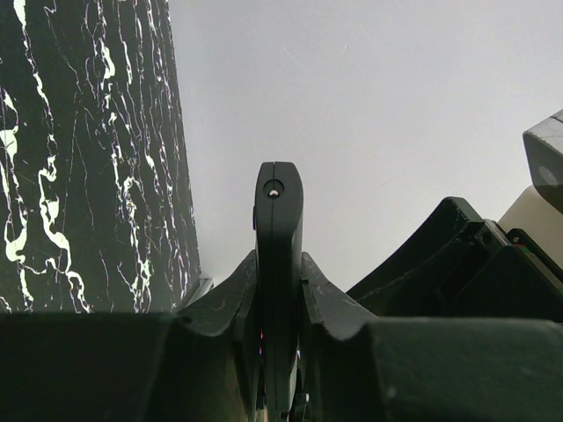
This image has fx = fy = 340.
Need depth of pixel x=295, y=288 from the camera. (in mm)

The camera is 102 millimeters from pixel x=295, y=288.

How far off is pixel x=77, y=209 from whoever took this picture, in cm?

Pixel x=77, y=209 sits about 31.4 centimeters away.

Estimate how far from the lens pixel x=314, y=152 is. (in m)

Maybe 0.725 meters.

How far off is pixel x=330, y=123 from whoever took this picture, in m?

Depth: 0.712 meters.

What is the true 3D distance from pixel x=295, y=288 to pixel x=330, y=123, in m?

Straight line: 0.652 meters.

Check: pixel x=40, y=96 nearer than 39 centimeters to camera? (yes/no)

Yes.

